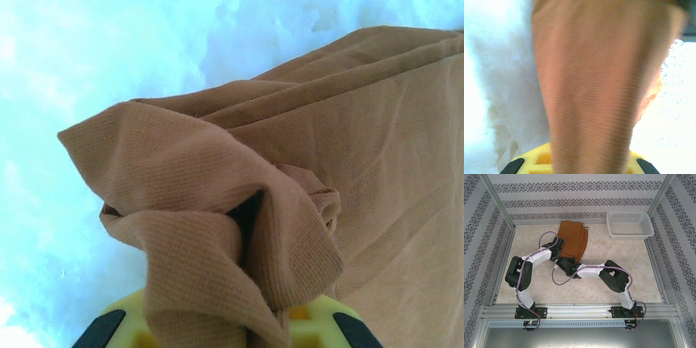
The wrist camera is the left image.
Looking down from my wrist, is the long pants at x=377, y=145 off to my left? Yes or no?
no
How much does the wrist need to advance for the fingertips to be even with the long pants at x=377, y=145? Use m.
Still 0.081 metres.
